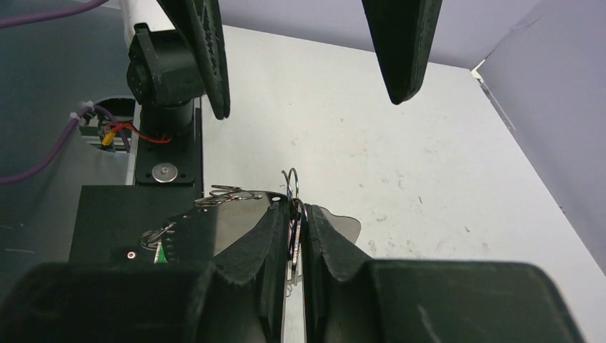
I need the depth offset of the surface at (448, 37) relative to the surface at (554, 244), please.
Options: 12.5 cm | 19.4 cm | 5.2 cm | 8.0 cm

19.4 cm

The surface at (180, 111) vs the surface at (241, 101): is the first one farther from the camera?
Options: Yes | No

No

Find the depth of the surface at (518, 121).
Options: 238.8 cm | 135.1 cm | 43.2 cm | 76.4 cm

76.4 cm

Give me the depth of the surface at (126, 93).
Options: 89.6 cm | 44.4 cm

44.4 cm

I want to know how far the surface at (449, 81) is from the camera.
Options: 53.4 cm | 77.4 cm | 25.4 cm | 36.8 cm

77.4 cm

